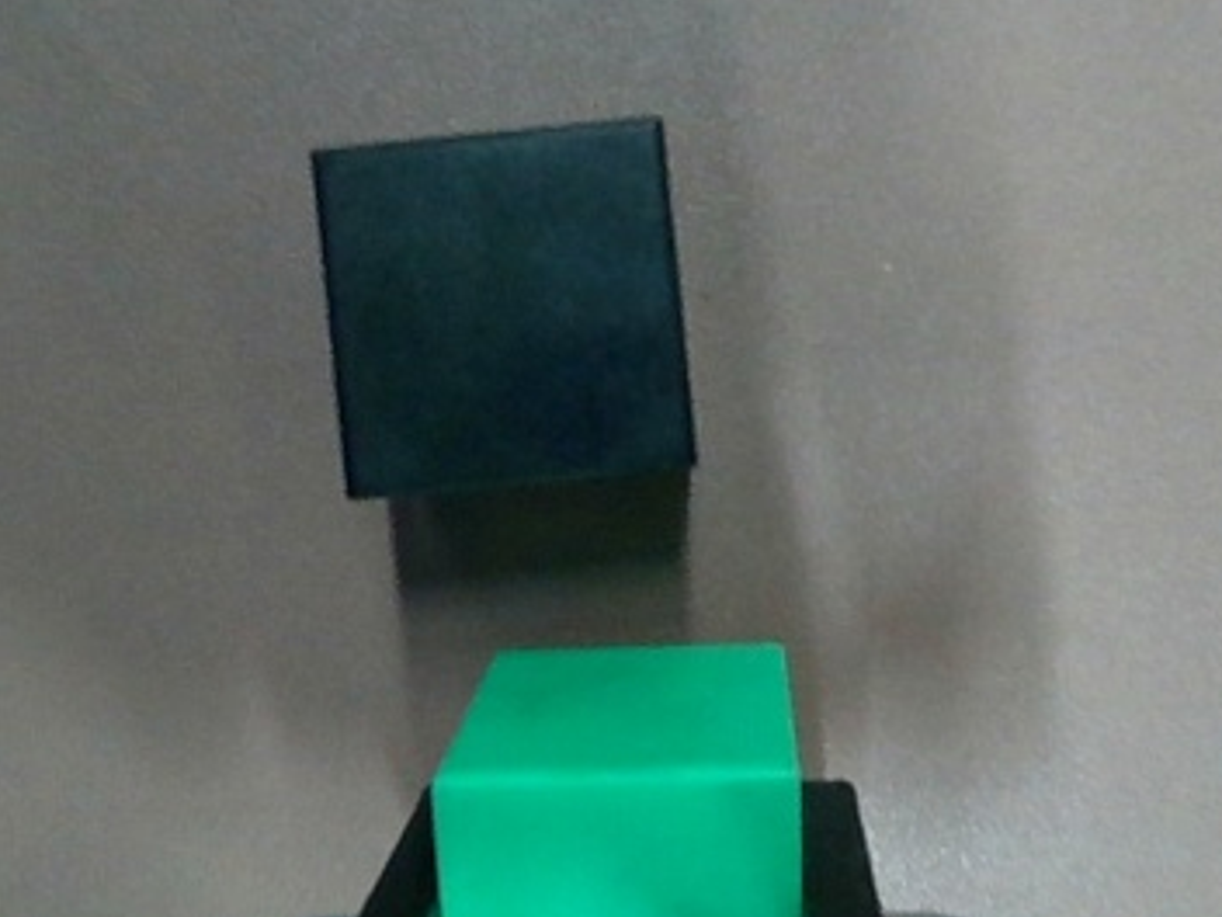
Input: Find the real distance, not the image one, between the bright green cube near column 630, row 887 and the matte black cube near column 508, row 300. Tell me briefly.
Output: The distance is about 2.2 inches.
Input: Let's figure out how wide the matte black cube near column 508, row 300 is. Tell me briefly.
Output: Just about 1.3 inches.
